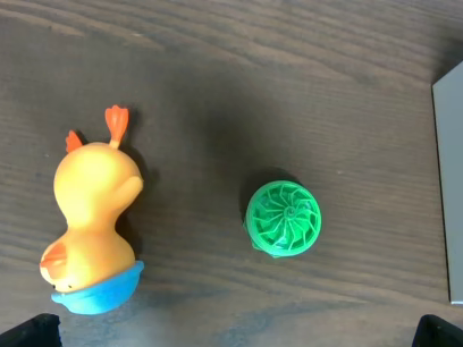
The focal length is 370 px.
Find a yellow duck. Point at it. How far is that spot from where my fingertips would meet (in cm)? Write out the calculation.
Where the fingertips would meet: at (228, 335), depth ≈ 9.5 cm
Yellow duck: at (91, 268), depth ≈ 20.2 cm
Forward = object depth − fingertip depth = 20.2 − 9.5 = 10.7 cm
Right of the fingertips ≈ -7.6 cm
Down from the fingertips ≈ 0.1 cm
Distance = √(forward² + right² + down²) = √(10.7² + (-7.6)² + 0.1²) = 13.1 cm
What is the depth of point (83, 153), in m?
0.222
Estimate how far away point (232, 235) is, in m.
0.266
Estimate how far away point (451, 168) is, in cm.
28.9
